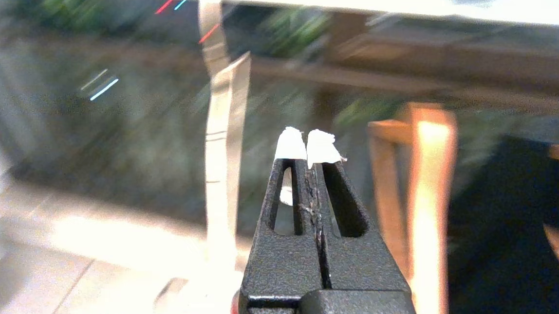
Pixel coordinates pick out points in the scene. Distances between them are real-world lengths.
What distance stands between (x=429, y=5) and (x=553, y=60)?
0.298 metres

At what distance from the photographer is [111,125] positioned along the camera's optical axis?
1143mm

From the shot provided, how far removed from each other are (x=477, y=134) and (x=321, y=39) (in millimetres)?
481

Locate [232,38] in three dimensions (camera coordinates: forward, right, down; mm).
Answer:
(832, -124, -315)

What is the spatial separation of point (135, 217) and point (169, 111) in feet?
2.210

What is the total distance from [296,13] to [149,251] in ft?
4.039

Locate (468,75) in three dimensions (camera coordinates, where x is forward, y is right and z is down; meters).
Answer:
(0.739, 0.444, -0.193)

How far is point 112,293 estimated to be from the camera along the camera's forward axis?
149.2 cm

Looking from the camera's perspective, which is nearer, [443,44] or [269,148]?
[443,44]

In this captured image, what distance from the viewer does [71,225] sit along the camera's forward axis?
1.445m

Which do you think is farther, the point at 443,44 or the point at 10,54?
the point at 10,54

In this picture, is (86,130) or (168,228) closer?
(86,130)

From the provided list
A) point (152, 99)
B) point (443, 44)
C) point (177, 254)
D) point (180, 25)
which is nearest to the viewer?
point (443, 44)

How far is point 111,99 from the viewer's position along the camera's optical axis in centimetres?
106.2

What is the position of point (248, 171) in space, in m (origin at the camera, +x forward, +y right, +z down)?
(1.120, -0.109, 0.050)

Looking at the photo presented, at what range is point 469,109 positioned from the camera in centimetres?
78.7

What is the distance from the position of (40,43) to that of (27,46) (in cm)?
6.2

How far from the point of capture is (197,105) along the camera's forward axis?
989mm

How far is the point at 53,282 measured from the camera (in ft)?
5.006

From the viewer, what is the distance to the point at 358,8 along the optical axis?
707 mm

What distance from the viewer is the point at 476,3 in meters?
0.650

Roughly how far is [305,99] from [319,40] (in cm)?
17.4

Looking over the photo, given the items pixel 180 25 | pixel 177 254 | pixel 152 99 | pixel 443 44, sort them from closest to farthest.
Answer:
pixel 443 44, pixel 180 25, pixel 152 99, pixel 177 254
